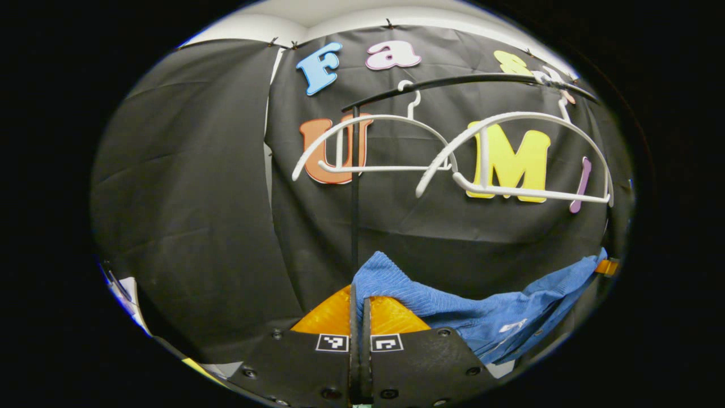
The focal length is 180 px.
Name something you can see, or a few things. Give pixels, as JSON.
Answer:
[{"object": "blue ribbed garment", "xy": [453, 300]}, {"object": "black rail", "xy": [470, 79]}]

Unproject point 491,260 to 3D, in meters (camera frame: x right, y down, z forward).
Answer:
(0.435, 0.203, 0.470)

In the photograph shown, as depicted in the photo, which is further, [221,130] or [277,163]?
[277,163]

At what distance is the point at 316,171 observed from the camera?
2.040ft

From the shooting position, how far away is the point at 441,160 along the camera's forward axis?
12.6 cm

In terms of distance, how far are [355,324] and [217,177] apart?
2.181ft

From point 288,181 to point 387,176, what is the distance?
0.384 m

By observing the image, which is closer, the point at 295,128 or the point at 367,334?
the point at 367,334

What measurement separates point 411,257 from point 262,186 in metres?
0.618

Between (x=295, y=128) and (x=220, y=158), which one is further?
(x=295, y=128)

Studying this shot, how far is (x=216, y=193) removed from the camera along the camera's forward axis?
479 mm

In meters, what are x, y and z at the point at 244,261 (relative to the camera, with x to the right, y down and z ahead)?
(-0.472, 0.247, 0.584)

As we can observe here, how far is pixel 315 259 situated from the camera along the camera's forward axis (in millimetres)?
732

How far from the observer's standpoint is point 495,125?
378 mm

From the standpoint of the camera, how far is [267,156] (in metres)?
0.645

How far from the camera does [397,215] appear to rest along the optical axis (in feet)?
1.768

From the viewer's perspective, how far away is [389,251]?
570 millimetres

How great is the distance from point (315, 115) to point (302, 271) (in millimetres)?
750
